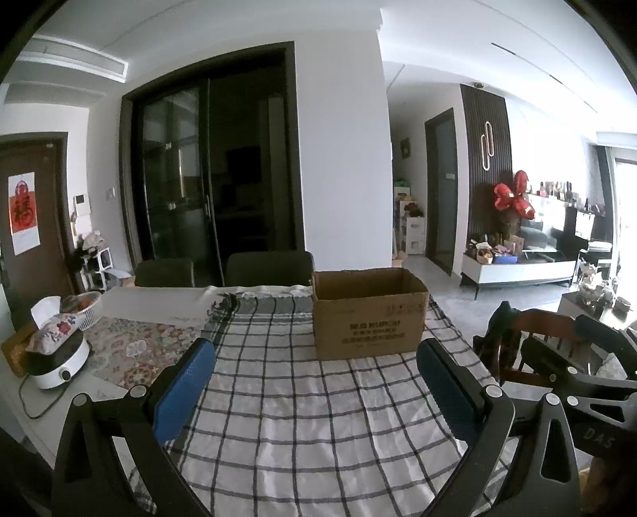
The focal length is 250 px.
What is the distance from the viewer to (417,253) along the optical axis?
3.657m

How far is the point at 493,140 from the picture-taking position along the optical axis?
1890 millimetres

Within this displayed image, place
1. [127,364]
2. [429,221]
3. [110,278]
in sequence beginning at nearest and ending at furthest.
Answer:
1. [127,364]
2. [110,278]
3. [429,221]

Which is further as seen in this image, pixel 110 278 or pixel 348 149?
pixel 110 278

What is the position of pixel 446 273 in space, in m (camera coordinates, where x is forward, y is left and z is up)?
(2.892, -1.714, -0.032)

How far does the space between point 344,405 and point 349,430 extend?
0.190 feet

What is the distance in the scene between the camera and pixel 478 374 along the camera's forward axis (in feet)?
1.275

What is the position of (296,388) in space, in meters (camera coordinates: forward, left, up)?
(0.428, 0.037, -0.224)

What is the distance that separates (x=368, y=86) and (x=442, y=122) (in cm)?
199.2

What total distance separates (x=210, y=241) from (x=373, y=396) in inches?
68.04

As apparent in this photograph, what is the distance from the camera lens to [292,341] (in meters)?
0.577

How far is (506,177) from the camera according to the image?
2017 millimetres

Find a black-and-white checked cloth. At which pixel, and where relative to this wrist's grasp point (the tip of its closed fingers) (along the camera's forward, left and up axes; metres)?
[303, 417], offset (0.228, 0.020, -0.213)

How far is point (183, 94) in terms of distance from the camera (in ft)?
4.491

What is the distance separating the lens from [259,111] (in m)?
1.502

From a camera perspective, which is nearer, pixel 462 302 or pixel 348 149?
pixel 348 149

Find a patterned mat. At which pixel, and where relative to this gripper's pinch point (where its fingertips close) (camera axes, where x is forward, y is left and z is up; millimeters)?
(139,341), offset (425, 512, -171)

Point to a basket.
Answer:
(82, 304)

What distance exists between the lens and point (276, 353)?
1.754 ft

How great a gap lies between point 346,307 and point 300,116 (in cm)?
139.9

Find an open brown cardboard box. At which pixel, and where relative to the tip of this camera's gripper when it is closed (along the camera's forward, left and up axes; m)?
(367,313), offset (0.328, -0.100, -0.048)

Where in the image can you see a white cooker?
(56, 366)
